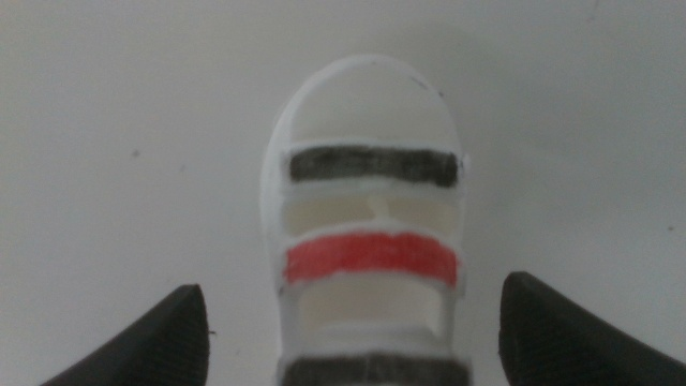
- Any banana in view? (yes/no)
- no
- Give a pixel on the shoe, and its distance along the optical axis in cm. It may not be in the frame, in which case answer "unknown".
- [369, 257], 10.3 cm
